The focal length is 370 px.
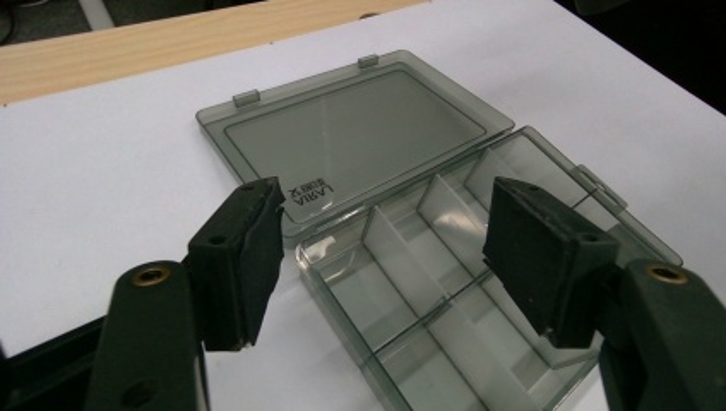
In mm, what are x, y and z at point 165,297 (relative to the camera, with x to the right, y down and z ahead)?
(-34, 16, 65)

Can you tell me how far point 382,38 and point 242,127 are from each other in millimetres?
186

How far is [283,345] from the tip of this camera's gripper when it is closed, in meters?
0.121

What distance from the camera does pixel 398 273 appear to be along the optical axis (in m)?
0.216

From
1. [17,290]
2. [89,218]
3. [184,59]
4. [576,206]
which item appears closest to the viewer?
[17,290]

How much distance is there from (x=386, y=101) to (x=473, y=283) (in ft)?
0.553

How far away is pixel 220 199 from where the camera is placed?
239mm

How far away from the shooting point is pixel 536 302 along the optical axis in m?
0.086

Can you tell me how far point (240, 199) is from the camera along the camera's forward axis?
9.2 cm

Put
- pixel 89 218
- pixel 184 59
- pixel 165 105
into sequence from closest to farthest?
pixel 89 218
pixel 165 105
pixel 184 59

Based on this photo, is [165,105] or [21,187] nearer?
[21,187]

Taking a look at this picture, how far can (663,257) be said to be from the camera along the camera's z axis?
0.758ft

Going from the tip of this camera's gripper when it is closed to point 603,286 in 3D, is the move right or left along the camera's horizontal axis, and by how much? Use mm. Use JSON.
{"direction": "right", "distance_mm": 39}

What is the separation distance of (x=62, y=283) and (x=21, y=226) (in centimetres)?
4.6

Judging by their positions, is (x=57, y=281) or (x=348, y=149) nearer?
(x=57, y=281)

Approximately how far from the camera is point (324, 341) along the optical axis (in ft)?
0.663

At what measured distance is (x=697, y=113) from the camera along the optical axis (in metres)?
0.409

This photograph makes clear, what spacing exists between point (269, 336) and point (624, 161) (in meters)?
0.340

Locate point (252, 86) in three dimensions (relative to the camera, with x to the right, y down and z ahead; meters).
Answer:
(-0.089, -0.097, 0.302)

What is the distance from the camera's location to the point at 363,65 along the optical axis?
33.2cm

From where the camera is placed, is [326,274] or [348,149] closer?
[326,274]

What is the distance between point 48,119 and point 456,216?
27.9cm

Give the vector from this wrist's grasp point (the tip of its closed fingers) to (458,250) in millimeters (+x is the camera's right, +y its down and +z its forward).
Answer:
(52, 23, 129)

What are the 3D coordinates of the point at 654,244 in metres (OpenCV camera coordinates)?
(0.186, 0.025, 0.233)

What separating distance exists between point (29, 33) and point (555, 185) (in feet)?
5.176

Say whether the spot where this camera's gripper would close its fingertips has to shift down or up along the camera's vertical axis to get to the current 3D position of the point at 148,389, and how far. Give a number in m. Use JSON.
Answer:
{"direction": "down", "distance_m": 0.018}

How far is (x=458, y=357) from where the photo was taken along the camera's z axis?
0.199 meters
